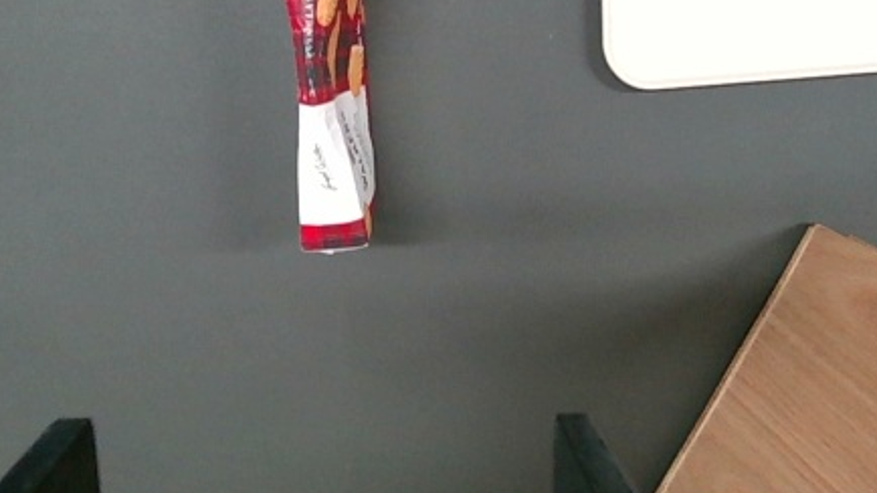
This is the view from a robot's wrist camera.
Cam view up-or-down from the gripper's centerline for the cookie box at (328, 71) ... Up
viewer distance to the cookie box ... 451 mm
